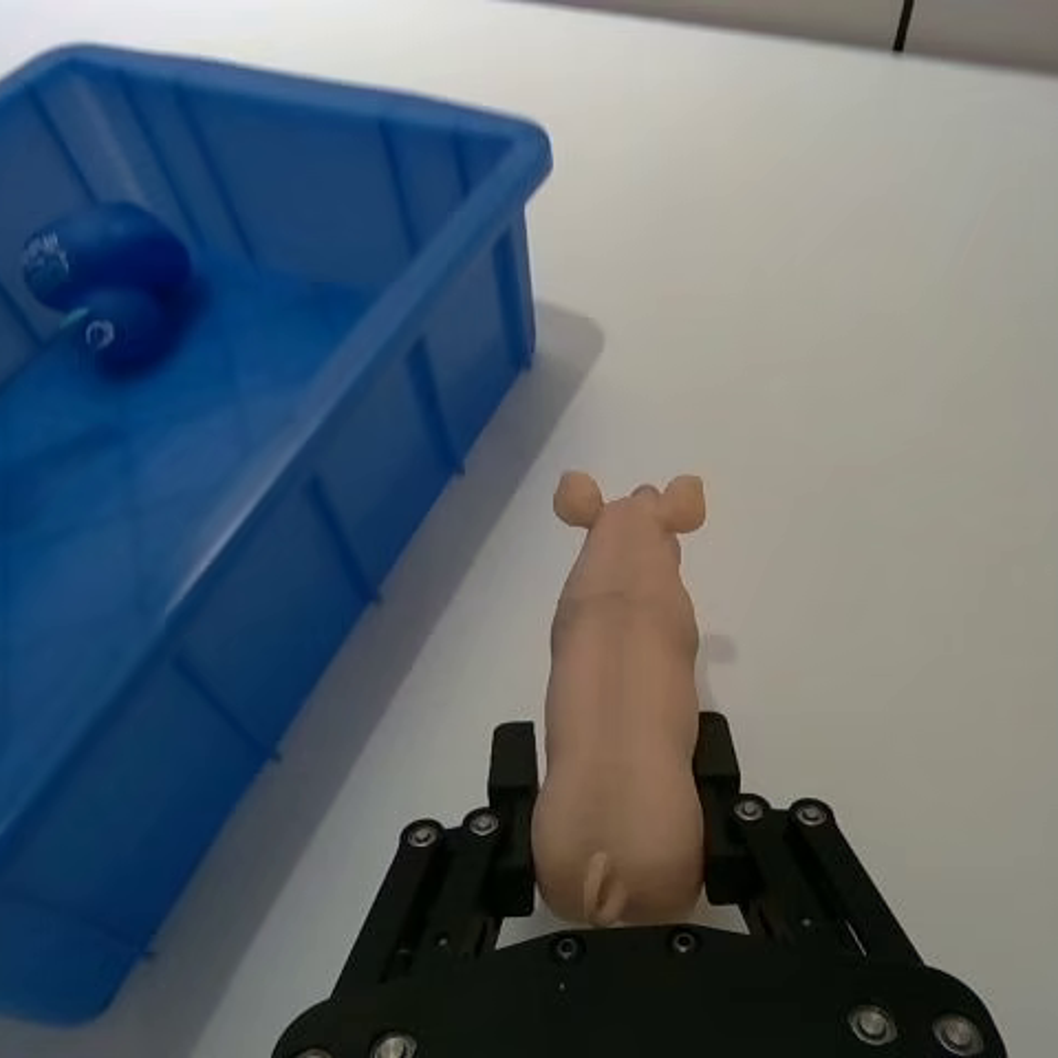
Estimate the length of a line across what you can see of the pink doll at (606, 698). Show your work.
Actual span ≈ 2.8 cm
Edges: (547, 698), (696, 700)
Span in pixels = √((696 − 547)² + (700 − 698)²) = 149 px
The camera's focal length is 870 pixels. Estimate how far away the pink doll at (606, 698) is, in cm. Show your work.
Depth = focal length × actual span / span in pixels = 870 × 2.8 / 149 = 16.3 cm
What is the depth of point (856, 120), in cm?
36.2
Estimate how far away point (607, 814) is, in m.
0.142
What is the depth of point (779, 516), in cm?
24.3
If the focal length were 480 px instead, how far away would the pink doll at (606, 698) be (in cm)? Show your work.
Depth = focal length × actual span / span in pixels = 480 × 2.8 / 149 = 9.0 cm
